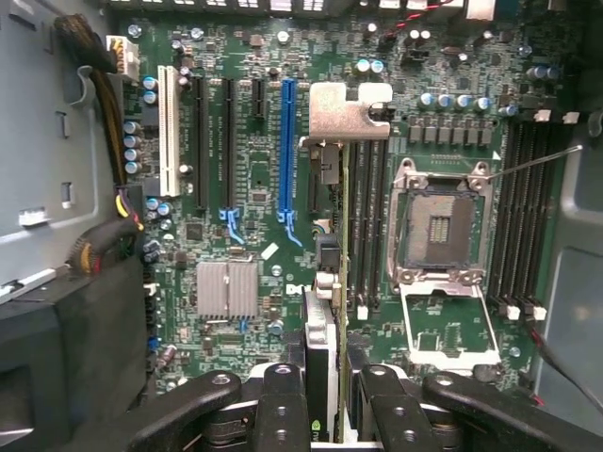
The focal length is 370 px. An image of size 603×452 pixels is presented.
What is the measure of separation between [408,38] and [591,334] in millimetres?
236

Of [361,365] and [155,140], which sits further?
[155,140]

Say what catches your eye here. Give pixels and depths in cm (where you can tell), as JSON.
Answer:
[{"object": "motherboard", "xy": [236, 188], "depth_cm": 26.8}, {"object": "gpu", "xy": [332, 282]}]

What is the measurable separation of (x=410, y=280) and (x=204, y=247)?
0.509 feet

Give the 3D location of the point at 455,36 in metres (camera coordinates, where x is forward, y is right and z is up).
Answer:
(0.255, 0.108, 0.135)

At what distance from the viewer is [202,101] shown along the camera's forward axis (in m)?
0.248

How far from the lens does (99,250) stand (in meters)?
0.205

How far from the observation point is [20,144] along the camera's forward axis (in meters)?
0.171

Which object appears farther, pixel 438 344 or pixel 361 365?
pixel 438 344

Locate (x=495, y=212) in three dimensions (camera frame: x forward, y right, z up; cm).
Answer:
(27.8, 14.7, 1.4)

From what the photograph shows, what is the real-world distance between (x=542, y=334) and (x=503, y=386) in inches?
2.13

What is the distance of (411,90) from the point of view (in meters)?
0.261

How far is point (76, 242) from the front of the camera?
0.209 meters

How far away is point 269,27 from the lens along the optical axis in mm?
251

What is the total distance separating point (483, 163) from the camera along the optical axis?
0.269 m

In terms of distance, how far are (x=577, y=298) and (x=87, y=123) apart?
350 mm

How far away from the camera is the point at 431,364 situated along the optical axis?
0.244 metres

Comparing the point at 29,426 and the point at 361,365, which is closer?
the point at 361,365
